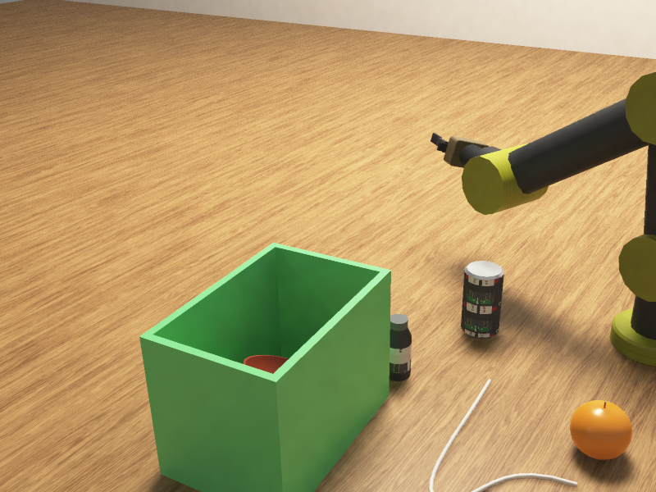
Question: Which is at less depth: the spot at pixel (494,170) or the spot at pixel (241,357)?
Answer: The spot at pixel (241,357)

Question: Estimate depth: the spot at pixel (375,154). Measure in feet.
Answer: Approx. 7.2 feet

Question: As seen in the photo, which lies farther from the camera: the spot at pixel (247,333) or the spot at pixel (135,168)?
Answer: The spot at pixel (135,168)

Question: Please report the distance between the lens and the bottle seen at (399,348). Measure in feet.
Answer: Approx. 3.8 feet

Question: Estimate the distance between the camera and the can seen at (481,299). Measure in feet.
Answer: Approx. 4.2 feet

